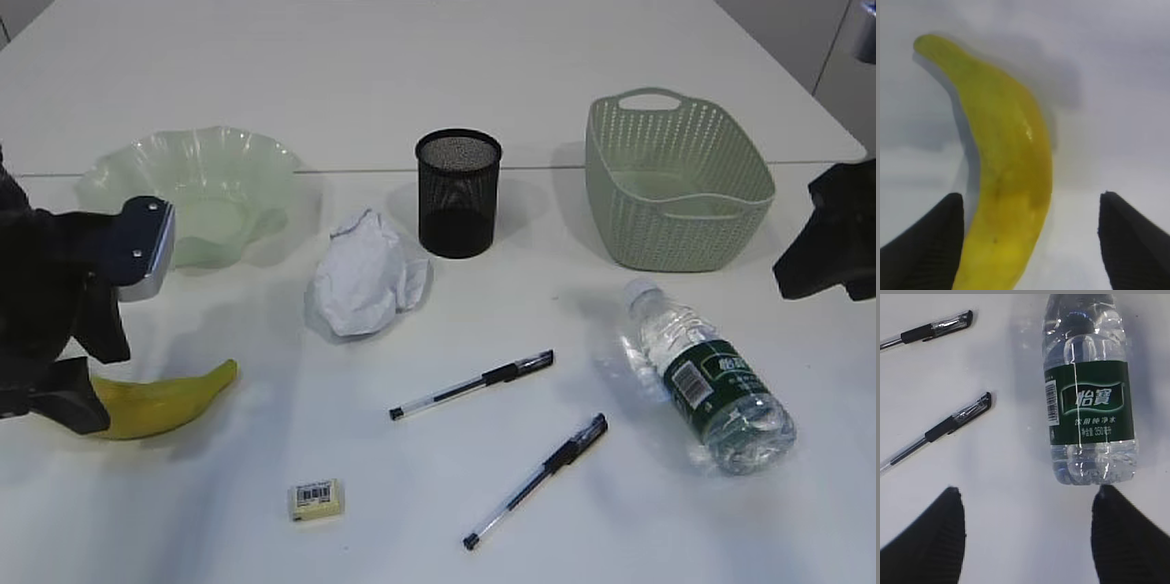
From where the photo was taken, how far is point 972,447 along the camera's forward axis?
316mm

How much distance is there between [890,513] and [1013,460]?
0.126 metres

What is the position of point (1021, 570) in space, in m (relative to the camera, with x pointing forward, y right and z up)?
(0.309, -0.003, -0.109)

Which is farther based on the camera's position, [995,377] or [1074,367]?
[995,377]

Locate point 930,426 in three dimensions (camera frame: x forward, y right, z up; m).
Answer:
(0.325, -0.084, 0.011)

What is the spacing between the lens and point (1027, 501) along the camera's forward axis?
30.6cm

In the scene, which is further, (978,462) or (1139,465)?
(978,462)

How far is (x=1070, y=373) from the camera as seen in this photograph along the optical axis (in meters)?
0.236

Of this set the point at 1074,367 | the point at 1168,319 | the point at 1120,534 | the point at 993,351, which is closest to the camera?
the point at 1120,534

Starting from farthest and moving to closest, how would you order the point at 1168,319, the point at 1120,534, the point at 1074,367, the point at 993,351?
the point at 993,351 → the point at 1168,319 → the point at 1074,367 → the point at 1120,534

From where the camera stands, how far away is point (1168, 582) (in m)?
0.069

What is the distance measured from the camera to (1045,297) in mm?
295

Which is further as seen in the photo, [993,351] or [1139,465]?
[993,351]

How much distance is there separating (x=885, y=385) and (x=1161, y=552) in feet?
1.013

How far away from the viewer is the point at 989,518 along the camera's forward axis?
0.314m

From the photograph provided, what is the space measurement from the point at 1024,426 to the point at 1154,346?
4.74 inches

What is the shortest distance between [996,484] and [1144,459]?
122 mm

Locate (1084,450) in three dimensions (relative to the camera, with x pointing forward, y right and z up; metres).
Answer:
(0.235, 0.038, -0.008)

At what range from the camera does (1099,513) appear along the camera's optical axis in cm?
11.0

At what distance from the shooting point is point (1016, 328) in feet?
0.992

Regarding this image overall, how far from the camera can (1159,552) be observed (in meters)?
0.080

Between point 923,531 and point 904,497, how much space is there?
10.28 inches
